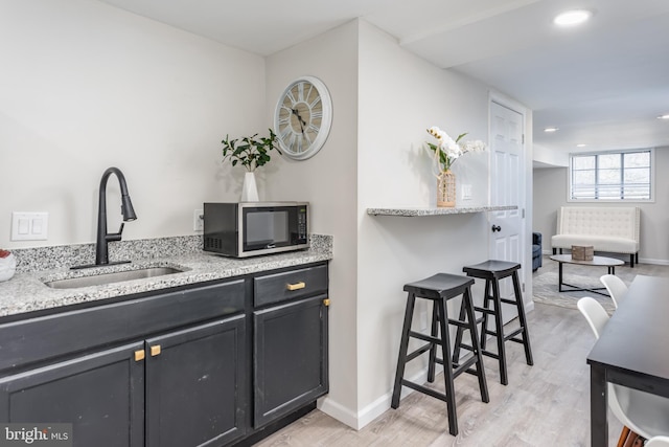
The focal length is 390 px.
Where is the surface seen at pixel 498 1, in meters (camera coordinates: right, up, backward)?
(0.77, 1.04, -1.84)

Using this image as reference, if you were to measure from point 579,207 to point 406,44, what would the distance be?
7.61 metres

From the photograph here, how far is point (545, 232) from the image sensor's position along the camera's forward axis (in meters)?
8.75

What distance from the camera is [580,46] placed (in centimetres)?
239

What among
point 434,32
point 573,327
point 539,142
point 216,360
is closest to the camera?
point 216,360

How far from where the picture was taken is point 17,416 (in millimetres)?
1201

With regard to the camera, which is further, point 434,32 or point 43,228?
point 434,32

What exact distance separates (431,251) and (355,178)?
88 cm

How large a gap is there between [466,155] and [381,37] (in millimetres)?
1213

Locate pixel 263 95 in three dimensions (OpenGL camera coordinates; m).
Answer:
(-0.46, 0.83, -2.57)

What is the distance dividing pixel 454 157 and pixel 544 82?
4.38ft

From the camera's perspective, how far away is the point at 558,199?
337 inches

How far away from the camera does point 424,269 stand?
257 cm

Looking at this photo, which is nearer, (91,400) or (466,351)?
(91,400)

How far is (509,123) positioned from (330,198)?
7.63 feet

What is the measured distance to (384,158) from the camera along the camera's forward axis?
2219 millimetres

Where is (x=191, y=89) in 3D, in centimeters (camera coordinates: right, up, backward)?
(-81, 76, -222)

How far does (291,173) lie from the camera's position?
241 centimetres

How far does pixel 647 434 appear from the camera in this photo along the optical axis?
51.7 inches

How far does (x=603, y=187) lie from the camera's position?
8.09 m

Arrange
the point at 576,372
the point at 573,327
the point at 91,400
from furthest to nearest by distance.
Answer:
the point at 573,327 > the point at 576,372 > the point at 91,400

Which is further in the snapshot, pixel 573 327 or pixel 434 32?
pixel 573 327

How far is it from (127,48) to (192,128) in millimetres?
486
